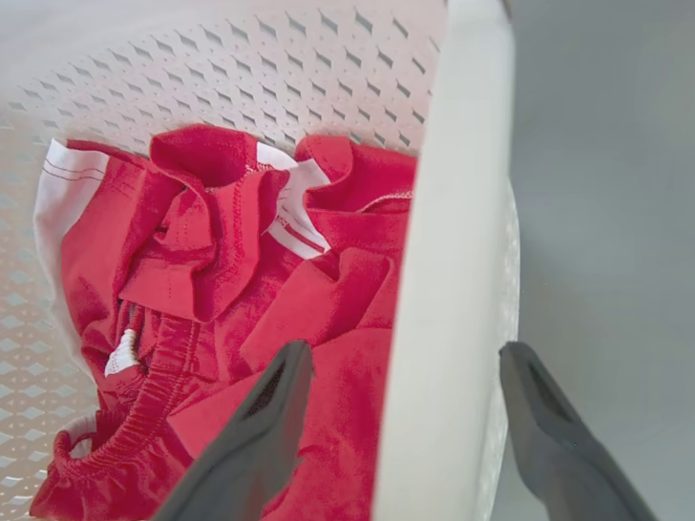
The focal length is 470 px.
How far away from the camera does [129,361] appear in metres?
0.223

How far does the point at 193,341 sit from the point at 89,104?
115 millimetres

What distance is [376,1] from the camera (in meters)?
0.133

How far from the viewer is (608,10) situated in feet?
0.601

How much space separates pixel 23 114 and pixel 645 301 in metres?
0.275

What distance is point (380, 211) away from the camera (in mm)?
189

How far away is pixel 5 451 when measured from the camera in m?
0.237

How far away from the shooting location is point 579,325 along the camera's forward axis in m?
0.164

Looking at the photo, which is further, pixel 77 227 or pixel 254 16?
pixel 77 227

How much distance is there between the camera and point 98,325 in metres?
0.246

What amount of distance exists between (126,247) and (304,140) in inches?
3.84

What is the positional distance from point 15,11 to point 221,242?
106mm

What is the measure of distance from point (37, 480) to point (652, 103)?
32.8cm

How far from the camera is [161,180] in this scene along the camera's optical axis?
0.752ft

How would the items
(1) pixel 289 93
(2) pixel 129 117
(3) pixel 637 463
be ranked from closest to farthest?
(3) pixel 637 463 → (1) pixel 289 93 → (2) pixel 129 117

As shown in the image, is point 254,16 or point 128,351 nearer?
point 254,16

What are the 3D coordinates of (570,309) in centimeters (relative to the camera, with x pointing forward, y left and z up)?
(16.6, -8.3, -1.8)

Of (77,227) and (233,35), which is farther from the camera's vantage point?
(77,227)

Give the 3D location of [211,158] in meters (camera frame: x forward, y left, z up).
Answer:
(0.227, 0.061, 0.045)

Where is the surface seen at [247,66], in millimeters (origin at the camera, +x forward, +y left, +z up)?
(183, 35, 70)

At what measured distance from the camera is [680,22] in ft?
0.549

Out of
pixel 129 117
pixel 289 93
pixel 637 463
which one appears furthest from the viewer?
pixel 129 117

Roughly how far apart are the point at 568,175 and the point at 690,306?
65 mm
